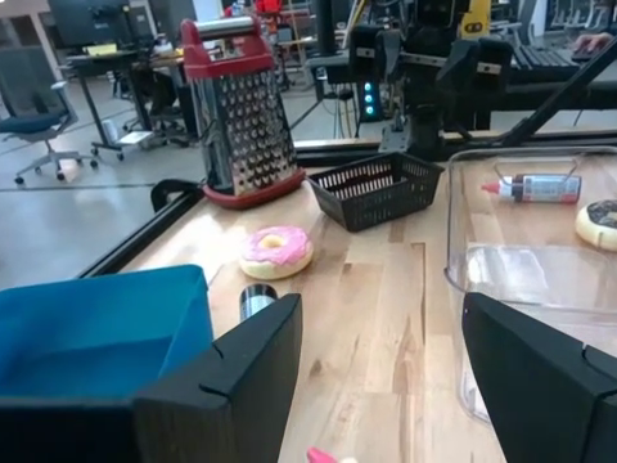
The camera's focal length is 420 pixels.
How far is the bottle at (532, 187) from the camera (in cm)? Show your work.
Actual size ≈ 12.4 cm
Edge pixels: (482, 185), (580, 189)
Size in the image = √((580 − 482)² + (189 − 185)²) = 98 px
Depth = focal length × actual size / size in the image = 420 × 12.4 / 98 = 53.1 cm
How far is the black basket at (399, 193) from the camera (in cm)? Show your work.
Actual size ≈ 16.4 cm
Edge pixels: (321, 207), (443, 170)
Size in the image = √((443 − 321)² + (207 − 170)²) = 127 px
Depth = focal length × actual size / size in the image = 420 × 16.4 / 127 = 54.2 cm
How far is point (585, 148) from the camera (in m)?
0.658
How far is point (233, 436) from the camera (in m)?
0.059
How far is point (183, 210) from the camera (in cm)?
63.6
